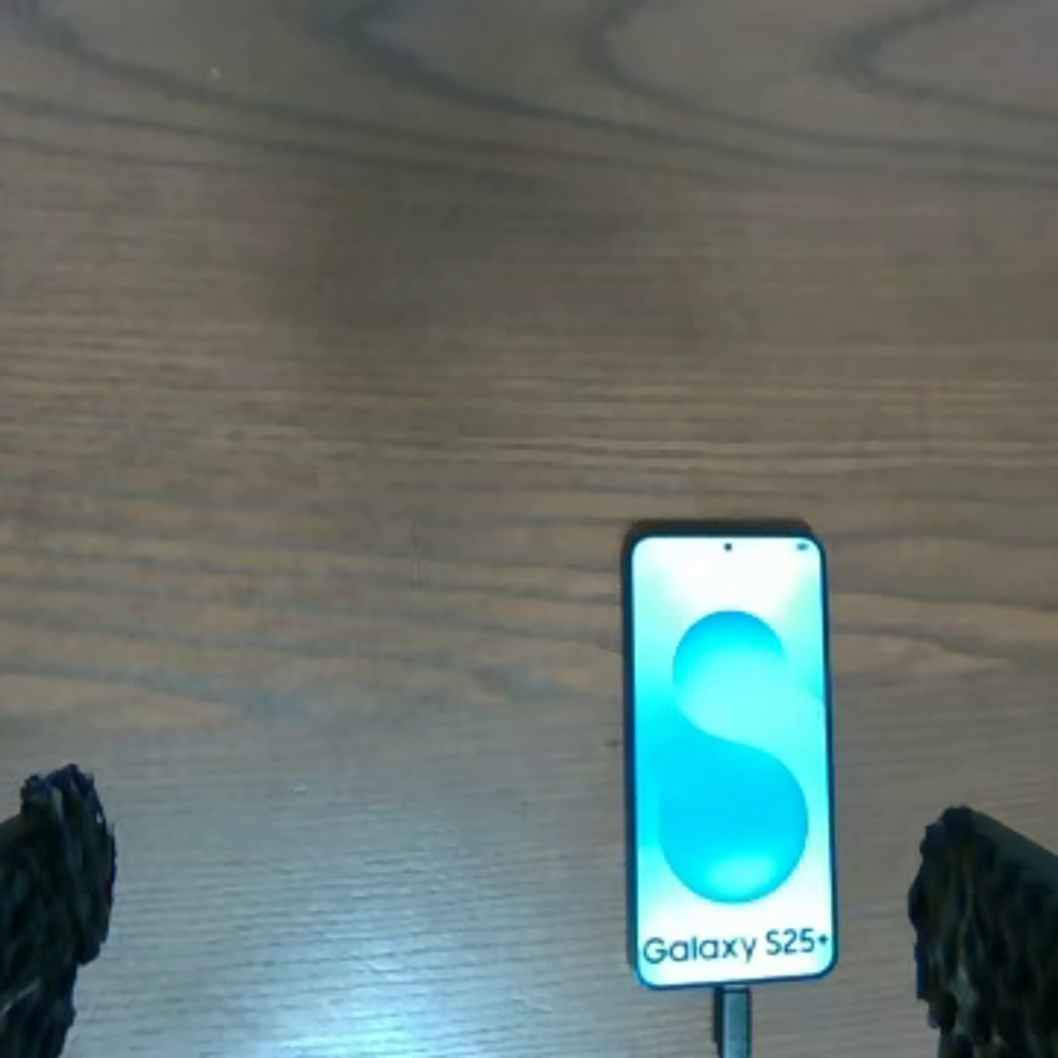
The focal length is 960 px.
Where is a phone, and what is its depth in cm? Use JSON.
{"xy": [724, 583], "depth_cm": 34.2}
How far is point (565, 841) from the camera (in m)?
0.332
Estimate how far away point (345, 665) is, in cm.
32.5
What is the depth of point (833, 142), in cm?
37.7
